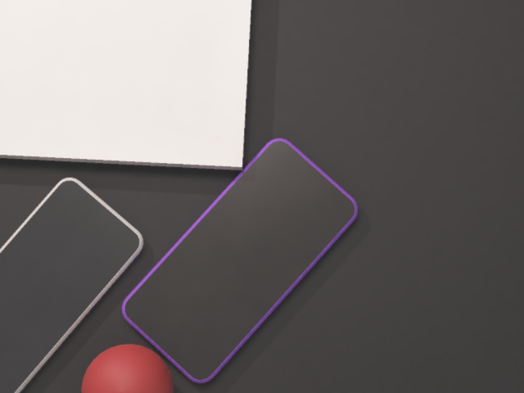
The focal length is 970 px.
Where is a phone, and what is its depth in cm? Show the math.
Location: (239, 260)
Edges: (158, 350), (321, 171)
Size in pixels = sqrt((321 - 158)^2 + (350 - 171)^2) = 242 px
Actual size ≈ 15.8 cm
Distance from the camera = focal length * actual size / size in pixels = 970 * 15.8 / 242 = 63.3 cm
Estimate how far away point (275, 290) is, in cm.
63.4
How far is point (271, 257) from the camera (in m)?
0.636
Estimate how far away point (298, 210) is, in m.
0.640
